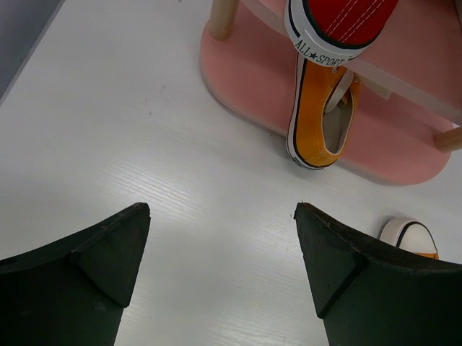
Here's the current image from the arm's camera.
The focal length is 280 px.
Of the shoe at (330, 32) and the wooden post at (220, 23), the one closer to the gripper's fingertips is the shoe.
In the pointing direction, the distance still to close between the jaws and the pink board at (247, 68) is 26 centimeters.
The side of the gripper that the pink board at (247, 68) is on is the right.
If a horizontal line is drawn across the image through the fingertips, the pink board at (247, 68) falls above it.
